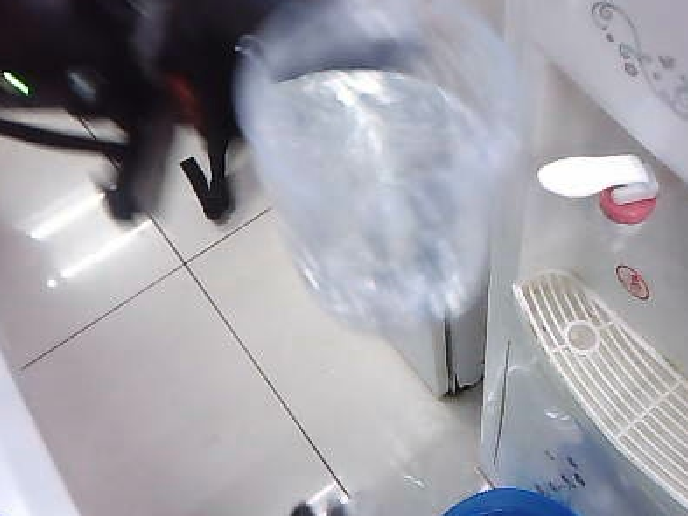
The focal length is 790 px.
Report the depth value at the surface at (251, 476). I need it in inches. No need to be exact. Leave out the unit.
45
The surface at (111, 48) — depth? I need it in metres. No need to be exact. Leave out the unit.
0.25
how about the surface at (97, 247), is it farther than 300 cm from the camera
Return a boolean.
false
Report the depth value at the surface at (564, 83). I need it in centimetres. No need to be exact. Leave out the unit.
37
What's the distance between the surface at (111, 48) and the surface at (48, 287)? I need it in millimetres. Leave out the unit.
1191
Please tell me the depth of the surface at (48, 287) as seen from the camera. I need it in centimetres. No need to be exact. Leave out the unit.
136
